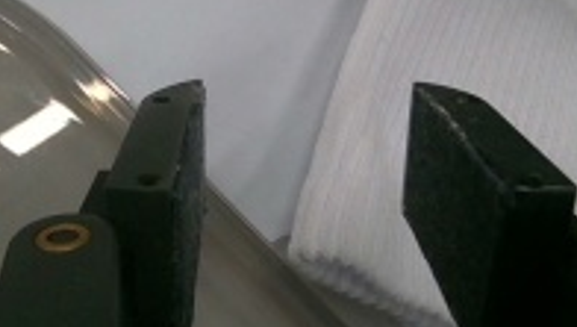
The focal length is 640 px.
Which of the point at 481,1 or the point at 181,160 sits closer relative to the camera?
the point at 181,160

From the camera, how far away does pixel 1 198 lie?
0.119 metres

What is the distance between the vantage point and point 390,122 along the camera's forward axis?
15.2 cm

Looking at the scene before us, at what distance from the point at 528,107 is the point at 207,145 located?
8.5cm

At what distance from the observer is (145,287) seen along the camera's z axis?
0.242 feet

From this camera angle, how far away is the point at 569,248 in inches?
2.85

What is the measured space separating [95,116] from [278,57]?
0.148ft

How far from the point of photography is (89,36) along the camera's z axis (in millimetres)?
136

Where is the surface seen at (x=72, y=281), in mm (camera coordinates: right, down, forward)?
(-21, 12, 62)

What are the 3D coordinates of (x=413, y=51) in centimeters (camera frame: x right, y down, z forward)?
(3.1, -2.8, 16.0)

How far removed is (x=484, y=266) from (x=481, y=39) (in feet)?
0.355

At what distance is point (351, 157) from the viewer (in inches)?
5.73

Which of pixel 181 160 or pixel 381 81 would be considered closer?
pixel 181 160

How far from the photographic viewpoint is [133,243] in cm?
7.2

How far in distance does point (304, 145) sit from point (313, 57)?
0.075ft

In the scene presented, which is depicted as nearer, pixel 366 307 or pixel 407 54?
pixel 366 307

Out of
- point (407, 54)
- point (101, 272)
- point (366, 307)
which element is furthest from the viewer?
point (407, 54)

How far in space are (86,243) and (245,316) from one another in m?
0.066

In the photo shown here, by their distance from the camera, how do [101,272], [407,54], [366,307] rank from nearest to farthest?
[101,272]
[366,307]
[407,54]

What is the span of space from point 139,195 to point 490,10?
0.434 feet

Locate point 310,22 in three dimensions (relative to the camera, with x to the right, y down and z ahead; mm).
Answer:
(5, -35, 155)

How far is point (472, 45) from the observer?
16.8 centimetres

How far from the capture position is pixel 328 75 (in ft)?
0.502
